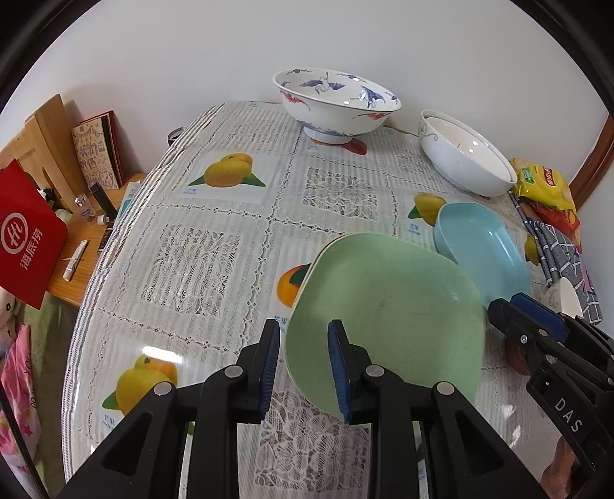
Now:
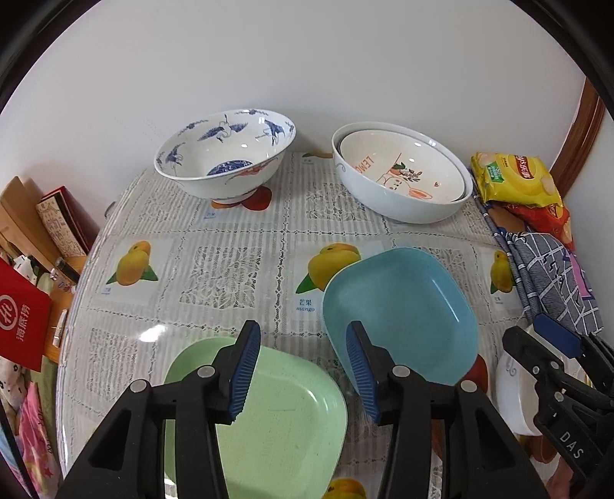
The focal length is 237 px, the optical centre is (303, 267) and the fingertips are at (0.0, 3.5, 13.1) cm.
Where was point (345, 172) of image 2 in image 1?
[436, 140]
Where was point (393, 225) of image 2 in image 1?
[459, 192]
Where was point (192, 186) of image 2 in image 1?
[317, 111]
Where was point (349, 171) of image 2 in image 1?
[441, 140]
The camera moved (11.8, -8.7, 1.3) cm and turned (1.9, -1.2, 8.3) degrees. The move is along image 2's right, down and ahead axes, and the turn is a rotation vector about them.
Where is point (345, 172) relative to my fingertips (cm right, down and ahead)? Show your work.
In image 1: (436, 140)
Lens distortion: too large to triangulate
Depth by eye: about 24.4 cm
Right of the camera: about 4.7 cm
Down from the camera: about -10.5 cm
From the fingertips = (right, down, depth) - fingertips = (4.7, -10.5, 24.4) - (0.0, 3.5, 13.1) = (4.7, -14.0, 11.3) cm
If I closed now, would that point be between the fingertips? no
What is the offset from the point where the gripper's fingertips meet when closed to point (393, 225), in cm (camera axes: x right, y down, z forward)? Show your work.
In image 1: (459, 192)
Lens distortion: too large to triangulate
Depth by eye: about 28.2 cm
Right of the camera: about 11.4 cm
Down from the camera: about -5.4 cm
From the fingertips = (right, down, depth) - fingertips = (11.4, -5.4, 28.2) - (0.0, 3.5, 13.1) = (11.4, -8.9, 15.1) cm
If I closed now, would that point be between the fingertips? no
